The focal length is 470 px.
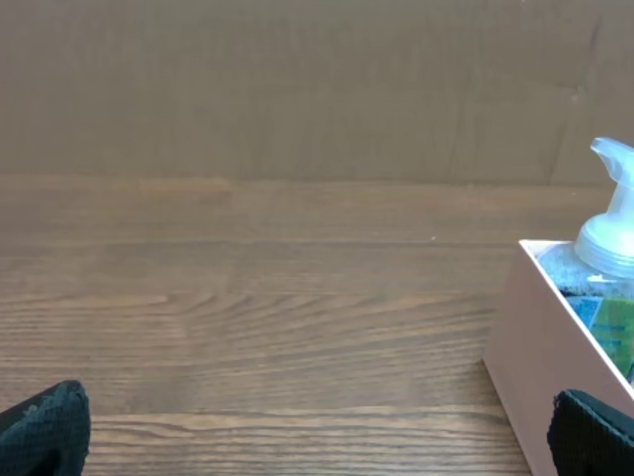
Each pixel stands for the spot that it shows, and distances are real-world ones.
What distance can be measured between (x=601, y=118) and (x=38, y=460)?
0.694 meters

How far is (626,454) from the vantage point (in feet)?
0.231

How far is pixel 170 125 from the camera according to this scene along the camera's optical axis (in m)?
0.566

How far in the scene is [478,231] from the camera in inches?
20.53

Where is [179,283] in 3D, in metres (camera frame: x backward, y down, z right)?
(-0.413, 0.040, -0.120)

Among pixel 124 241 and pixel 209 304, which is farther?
pixel 124 241

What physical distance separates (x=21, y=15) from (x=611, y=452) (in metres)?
0.613

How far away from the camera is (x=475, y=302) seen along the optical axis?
0.408 metres

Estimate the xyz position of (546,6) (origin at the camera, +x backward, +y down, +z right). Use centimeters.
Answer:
(-52.7, -26.2, 26.0)

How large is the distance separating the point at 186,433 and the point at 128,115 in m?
0.404

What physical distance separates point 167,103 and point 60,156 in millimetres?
152

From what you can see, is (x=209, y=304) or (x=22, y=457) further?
(x=209, y=304)

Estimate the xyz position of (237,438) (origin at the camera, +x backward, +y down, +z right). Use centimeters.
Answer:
(-28.2, 12.1, -4.8)

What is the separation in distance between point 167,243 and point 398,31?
0.343m

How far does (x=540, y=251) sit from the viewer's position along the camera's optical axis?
0.293m

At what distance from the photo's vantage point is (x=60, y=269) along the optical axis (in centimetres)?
42.1

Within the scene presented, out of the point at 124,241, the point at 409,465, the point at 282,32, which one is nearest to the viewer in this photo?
the point at 409,465

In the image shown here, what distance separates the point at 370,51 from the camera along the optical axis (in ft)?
1.765

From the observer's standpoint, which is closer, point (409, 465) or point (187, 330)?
point (409, 465)

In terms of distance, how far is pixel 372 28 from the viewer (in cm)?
52.5

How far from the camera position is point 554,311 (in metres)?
0.249

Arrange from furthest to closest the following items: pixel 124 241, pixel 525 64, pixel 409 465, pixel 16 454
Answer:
pixel 525 64 → pixel 124 241 → pixel 409 465 → pixel 16 454

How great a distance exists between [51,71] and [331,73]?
313 millimetres
